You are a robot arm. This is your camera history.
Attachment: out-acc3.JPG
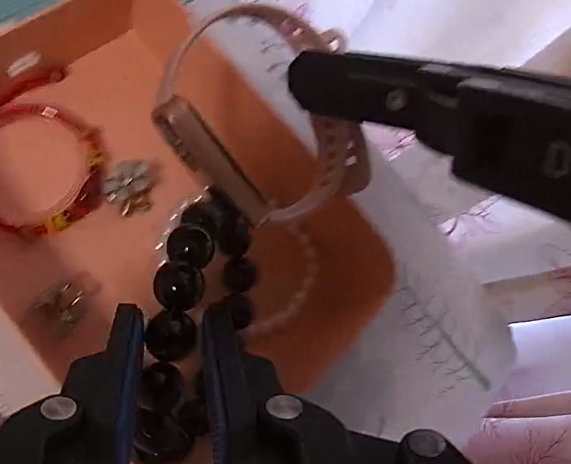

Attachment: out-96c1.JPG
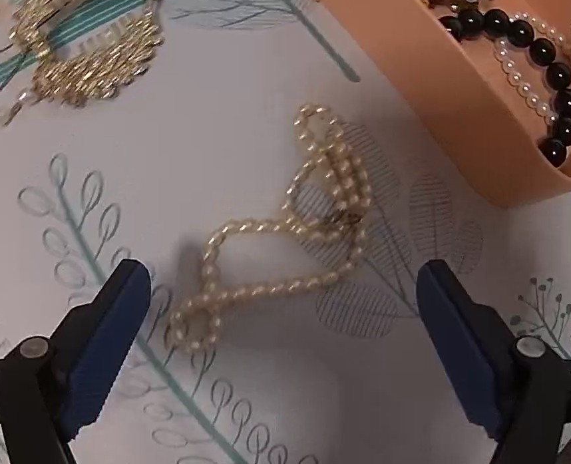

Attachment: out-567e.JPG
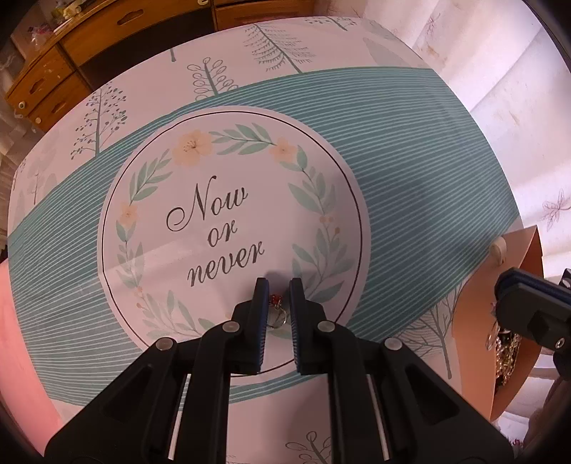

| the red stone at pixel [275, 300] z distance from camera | 127 millimeters. |
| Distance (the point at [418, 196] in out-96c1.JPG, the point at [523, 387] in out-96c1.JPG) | 105 millimeters. |
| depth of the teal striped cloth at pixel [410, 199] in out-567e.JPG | 147 millimeters. |
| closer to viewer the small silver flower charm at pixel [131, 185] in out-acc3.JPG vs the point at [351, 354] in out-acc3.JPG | The small silver flower charm at pixel [131, 185] in out-acc3.JPG. |
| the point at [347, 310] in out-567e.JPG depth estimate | 128 millimeters. |
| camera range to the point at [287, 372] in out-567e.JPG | 117 millimeters. |
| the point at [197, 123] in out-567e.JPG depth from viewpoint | 154 millimeters. |
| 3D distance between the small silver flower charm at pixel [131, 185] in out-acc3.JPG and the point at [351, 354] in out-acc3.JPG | 130 millimeters. |
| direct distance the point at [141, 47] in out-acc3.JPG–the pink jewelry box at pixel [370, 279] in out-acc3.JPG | 157 millimeters. |
